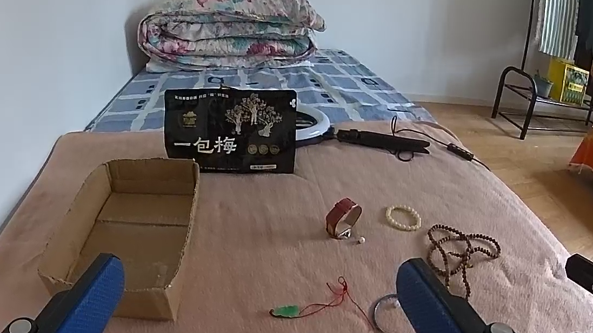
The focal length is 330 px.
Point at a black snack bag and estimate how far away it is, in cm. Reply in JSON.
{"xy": [224, 129], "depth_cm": 58.7}
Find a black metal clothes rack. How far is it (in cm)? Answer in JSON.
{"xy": [533, 90], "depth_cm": 140.3}
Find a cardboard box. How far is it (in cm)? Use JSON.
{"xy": [134, 209], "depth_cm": 49.9}
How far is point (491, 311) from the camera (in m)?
0.322
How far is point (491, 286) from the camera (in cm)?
35.4
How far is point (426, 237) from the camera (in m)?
0.450
